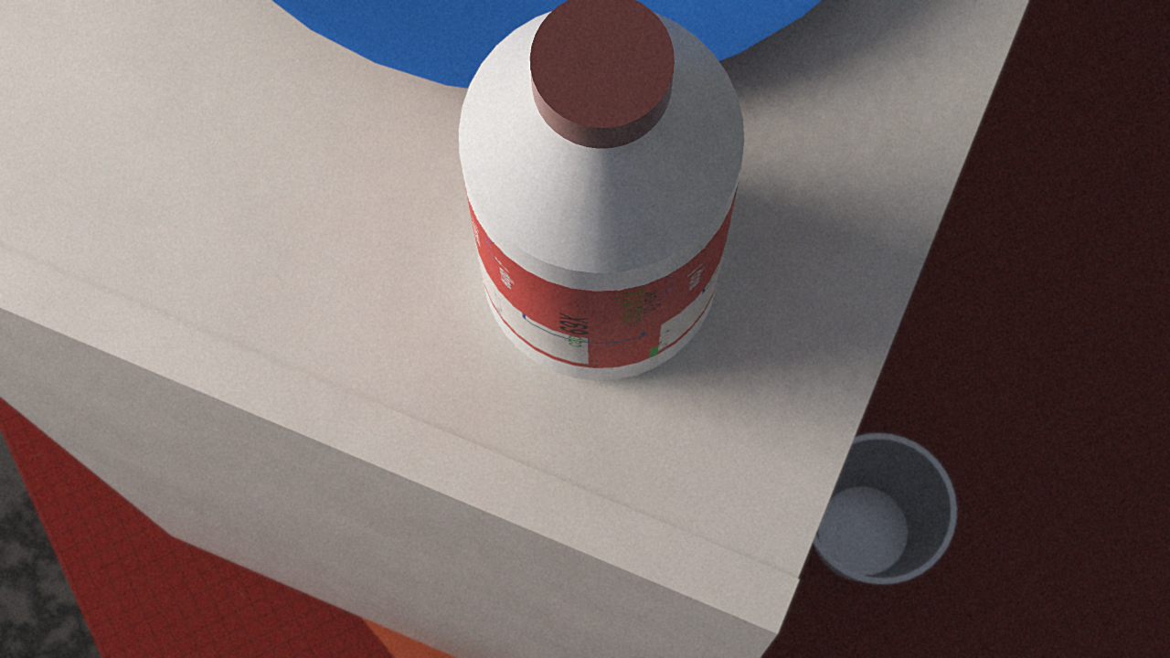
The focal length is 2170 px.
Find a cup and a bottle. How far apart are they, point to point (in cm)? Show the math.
Cup: at (887, 512), depth ≈ 116.9 cm
Bottle: at (600, 185), depth ≈ 46.9 cm
Gap in the image plane ≈ 20.6 cm
Depth gap = 116.9 - 46.9 = 70.0 cm
Distance = sqrt(gap in the image plane^2 + depth gap^2) = sqrt(20.6^2 + 70.0^2) = 73.0 cm
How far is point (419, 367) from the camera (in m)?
0.593
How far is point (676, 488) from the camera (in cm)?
58.4
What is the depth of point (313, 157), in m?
0.608
